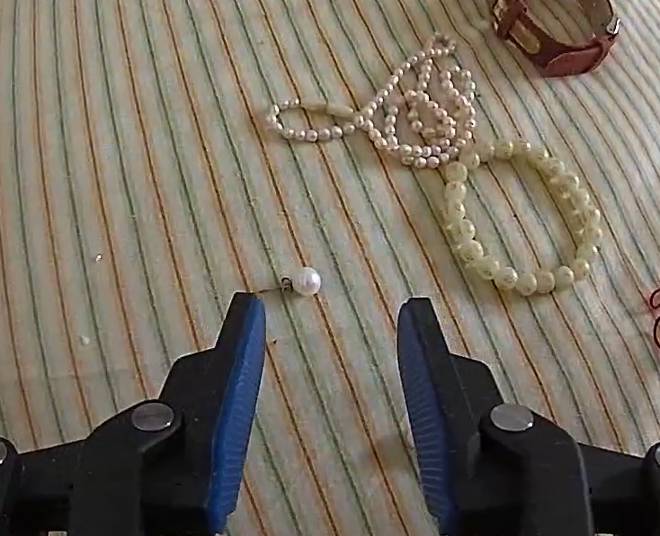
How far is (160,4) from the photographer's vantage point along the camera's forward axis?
7.89 inches

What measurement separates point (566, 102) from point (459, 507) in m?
0.187

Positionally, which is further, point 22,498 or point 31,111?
point 31,111

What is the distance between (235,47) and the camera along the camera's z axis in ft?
0.646

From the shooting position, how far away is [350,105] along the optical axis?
7.62 inches

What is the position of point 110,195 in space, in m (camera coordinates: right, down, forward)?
(-0.072, -0.022, 0.171)

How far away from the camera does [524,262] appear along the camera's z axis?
0.181 metres

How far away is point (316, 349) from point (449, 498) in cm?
9.6

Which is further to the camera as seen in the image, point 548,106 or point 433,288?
point 548,106

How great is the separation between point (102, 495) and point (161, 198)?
121mm

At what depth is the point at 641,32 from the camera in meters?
0.227

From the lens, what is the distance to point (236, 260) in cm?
17.0

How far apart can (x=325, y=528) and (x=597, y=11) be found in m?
0.238

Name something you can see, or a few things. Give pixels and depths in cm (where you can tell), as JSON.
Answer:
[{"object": "pearl necklace", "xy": [414, 109]}, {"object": "striped cloth", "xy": [109, 109], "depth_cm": 18.2}, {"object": "pearl earring", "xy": [307, 281], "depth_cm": 16.8}, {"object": "red-strap watch", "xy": [558, 19], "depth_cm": 22.3}, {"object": "yellow bead bracelet", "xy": [522, 226]}]

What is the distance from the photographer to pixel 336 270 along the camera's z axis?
0.173 meters

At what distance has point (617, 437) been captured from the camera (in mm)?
163

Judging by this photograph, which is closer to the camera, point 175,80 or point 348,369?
point 348,369

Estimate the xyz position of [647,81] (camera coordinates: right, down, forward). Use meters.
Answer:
(0.148, -0.080, 0.216)
